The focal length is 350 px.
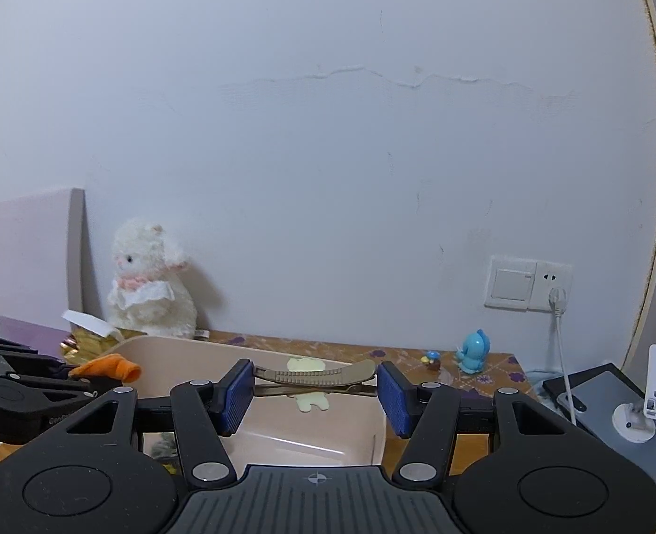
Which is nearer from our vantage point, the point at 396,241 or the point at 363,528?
the point at 363,528

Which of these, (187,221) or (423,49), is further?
(187,221)

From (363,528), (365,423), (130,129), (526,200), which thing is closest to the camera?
(363,528)

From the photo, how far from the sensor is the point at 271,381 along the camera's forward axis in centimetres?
14.0

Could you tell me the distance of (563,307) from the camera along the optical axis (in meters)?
0.522

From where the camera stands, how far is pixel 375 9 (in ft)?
1.471

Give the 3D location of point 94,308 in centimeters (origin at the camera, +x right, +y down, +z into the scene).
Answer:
(-52.4, 8.5, 66.4)

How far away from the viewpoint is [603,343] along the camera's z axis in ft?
1.782

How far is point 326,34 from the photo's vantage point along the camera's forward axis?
47.1 cm

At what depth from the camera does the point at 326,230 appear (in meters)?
0.560

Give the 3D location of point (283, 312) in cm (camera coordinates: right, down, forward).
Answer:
(-7.8, 8.0, 61.0)

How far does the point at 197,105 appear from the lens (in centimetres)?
52.5

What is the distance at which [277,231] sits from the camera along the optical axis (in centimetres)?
57.1

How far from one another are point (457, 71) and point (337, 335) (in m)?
0.486

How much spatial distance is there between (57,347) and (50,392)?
2.021ft

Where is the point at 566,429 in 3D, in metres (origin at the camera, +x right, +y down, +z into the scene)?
(0.057, 0.037, 0.062)

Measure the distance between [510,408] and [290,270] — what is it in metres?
0.523

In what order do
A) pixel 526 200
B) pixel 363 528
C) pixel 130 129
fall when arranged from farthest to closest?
pixel 130 129
pixel 526 200
pixel 363 528

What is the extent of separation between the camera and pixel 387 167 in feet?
1.710

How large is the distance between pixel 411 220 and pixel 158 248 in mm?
401

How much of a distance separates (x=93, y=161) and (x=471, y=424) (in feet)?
2.472

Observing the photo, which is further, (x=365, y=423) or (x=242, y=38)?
(x=242, y=38)

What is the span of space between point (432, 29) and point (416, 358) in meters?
0.538
